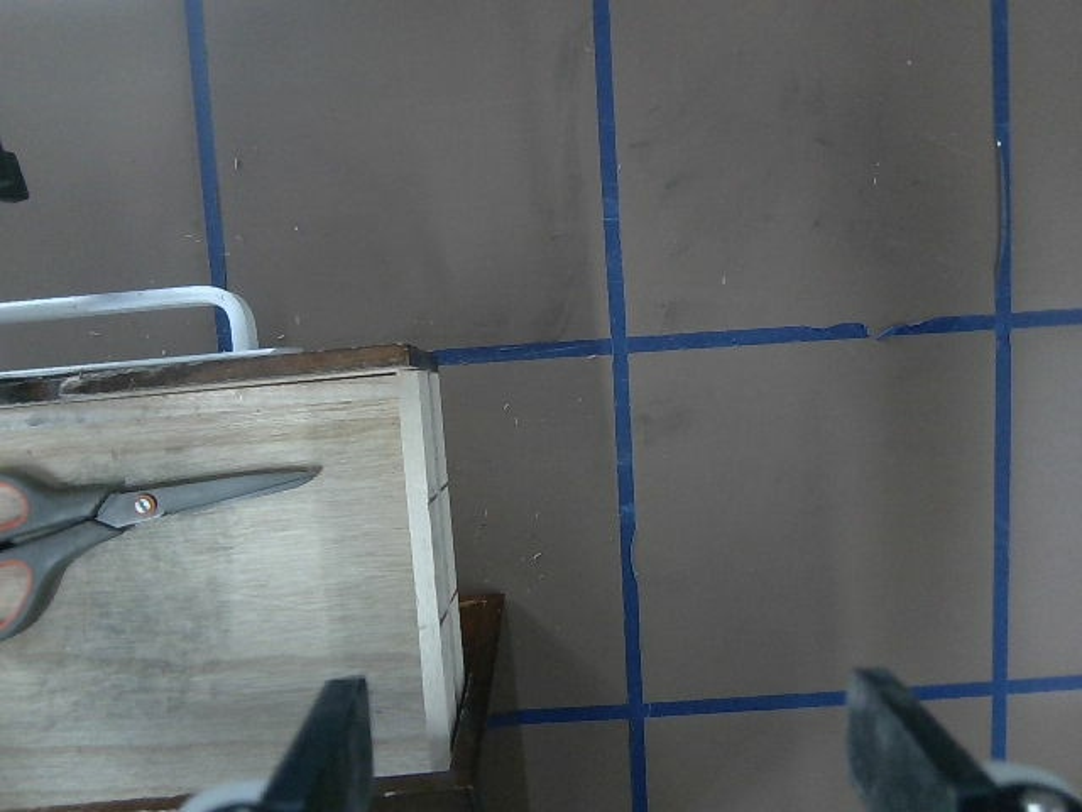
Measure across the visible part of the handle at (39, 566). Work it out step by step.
Physical size ≈ 2.6 cm
Opposite edges: (17, 545), (59, 585)
Size in pixels = sqrt((59 - 17)^2 + (585 - 545)^2) = 58 px
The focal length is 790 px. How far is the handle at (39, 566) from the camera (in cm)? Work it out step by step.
Distance = focal length * physical size / size in pixels = 790 * 2.6 / 58 = 35.4 cm
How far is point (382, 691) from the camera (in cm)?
37.7
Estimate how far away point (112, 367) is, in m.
0.319
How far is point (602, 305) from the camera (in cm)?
48.6
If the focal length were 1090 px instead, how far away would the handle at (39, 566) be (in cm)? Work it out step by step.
Distance = focal length * physical size / size in pixels = 1090 * 2.6 / 58 = 48.9 cm
